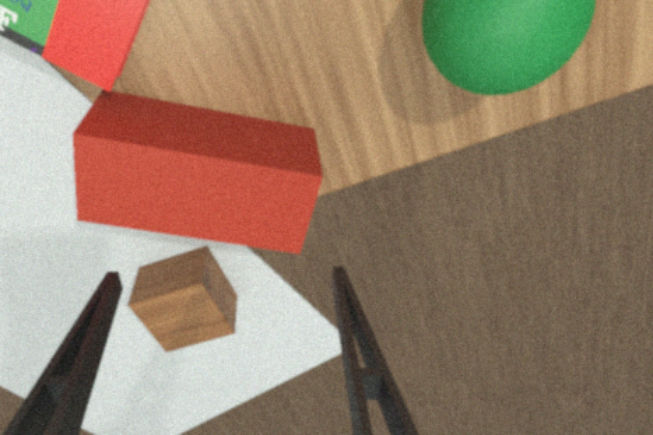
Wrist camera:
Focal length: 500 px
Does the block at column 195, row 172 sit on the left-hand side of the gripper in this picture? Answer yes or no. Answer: Yes.
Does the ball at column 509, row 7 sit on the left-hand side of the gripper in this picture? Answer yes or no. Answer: No.
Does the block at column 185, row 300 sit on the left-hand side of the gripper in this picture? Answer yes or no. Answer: Yes.
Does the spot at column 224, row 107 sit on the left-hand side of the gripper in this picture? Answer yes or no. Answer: Yes.
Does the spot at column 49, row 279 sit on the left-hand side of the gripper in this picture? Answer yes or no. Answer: Yes.
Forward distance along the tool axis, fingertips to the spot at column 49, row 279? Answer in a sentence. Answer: The remaining forward travel before the fingers are even with the spot at column 49, row 279 is 14 cm.
